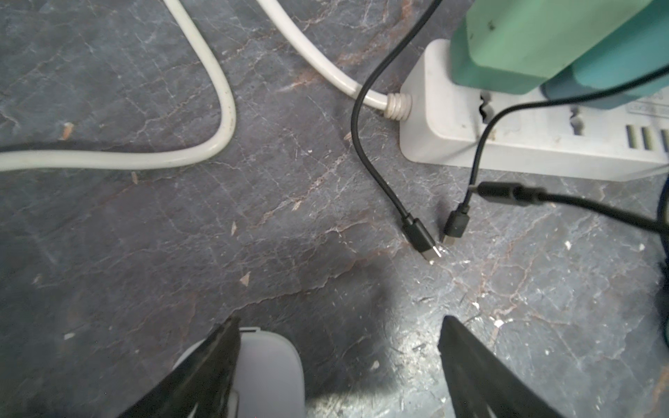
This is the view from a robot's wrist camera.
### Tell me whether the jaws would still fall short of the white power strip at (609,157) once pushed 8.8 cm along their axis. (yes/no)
No.

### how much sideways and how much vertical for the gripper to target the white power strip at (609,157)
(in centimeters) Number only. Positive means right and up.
(+13.6, +5.4)

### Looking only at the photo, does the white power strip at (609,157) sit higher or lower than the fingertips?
Higher.

